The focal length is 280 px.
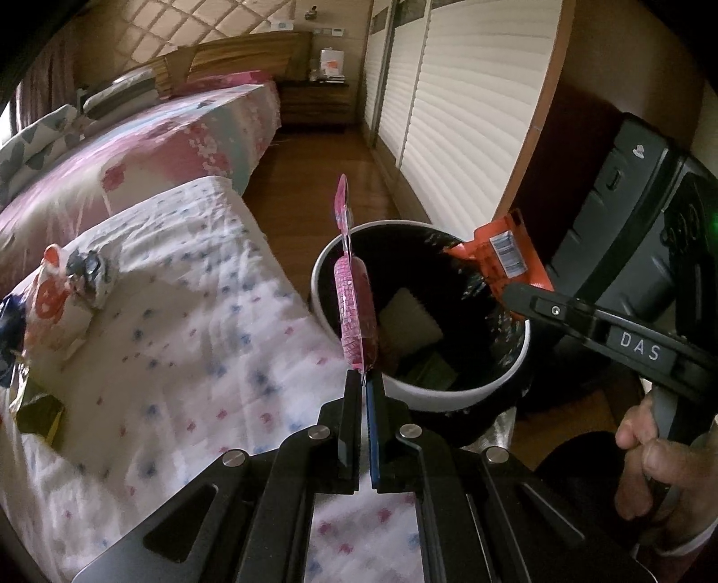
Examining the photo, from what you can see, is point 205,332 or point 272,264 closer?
point 205,332

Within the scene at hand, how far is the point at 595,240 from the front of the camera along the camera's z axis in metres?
0.37

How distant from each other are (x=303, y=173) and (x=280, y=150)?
0.46 m

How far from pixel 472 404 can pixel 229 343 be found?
174 millimetres

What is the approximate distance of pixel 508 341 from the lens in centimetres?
23.7

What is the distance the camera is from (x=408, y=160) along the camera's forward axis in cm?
103.8

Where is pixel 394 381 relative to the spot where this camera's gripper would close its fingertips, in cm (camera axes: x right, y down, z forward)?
(2.0, 1.2, 3.7)

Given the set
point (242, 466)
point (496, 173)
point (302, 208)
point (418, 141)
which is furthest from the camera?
point (302, 208)

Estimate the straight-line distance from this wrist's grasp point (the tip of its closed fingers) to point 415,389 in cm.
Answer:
5.2

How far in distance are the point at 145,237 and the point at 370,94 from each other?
2049mm

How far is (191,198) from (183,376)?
225 mm

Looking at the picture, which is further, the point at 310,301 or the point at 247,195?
the point at 247,195

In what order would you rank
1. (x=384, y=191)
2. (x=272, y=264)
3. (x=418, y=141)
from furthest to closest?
(x=384, y=191) → (x=418, y=141) → (x=272, y=264)

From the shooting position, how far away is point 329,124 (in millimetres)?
1912

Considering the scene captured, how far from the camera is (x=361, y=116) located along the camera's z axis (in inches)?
76.79

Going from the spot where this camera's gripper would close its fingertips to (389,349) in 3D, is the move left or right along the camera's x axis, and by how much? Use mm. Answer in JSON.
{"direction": "right", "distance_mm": 31}

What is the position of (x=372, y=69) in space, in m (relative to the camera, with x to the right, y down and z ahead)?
(0.068, -1.754, 1.486)

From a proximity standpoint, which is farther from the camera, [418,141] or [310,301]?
[418,141]

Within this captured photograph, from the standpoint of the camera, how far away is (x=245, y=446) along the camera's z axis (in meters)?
0.12

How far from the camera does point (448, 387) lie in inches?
12.51

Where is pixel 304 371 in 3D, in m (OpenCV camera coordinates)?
(-0.033, 0.037, 0.152)

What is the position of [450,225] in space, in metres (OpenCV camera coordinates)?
(0.251, -0.235, 0.748)

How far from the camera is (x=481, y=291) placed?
0.28m

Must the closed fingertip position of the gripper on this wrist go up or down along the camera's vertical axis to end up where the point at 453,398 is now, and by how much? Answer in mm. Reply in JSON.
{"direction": "down", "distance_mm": 26}

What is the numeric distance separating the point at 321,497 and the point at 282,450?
0.06 meters

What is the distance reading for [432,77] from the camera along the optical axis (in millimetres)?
699

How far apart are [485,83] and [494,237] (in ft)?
2.03
